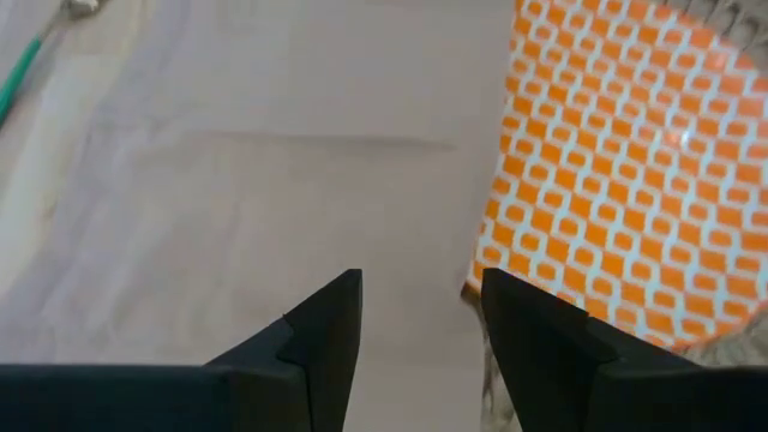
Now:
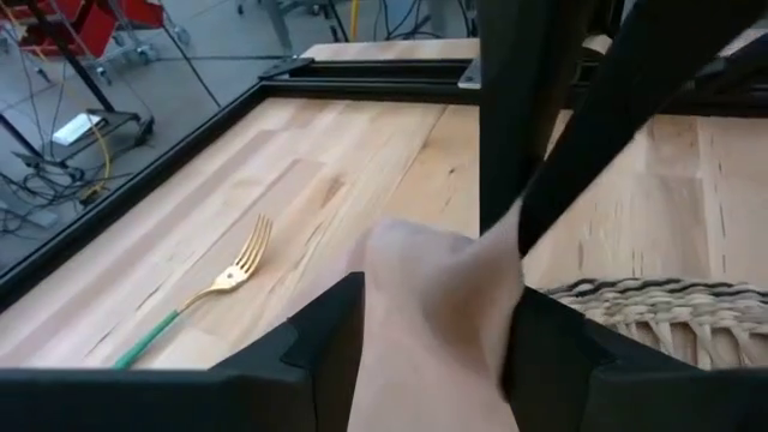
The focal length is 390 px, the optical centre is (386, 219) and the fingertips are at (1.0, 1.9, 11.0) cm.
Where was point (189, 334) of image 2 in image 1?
[67, 60]
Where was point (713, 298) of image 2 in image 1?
out of view
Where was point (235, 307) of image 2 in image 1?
[110, 27]
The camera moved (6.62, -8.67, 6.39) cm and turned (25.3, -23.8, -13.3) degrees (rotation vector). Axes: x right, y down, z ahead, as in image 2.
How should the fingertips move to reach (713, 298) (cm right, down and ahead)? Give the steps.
Same point in image 1: out of view, so can't triangulate
Depth ≈ 21.2 cm
Right of the camera ≈ 18.0 cm
Down from the camera ≈ 4.3 cm
From the fingertips = (right, down, depth) - fingertips = (18.0, 4.3, 21.2) - (1.0, 1.9, 11.0) = (17.0, 2.4, 10.2) cm
Between the fingers? no
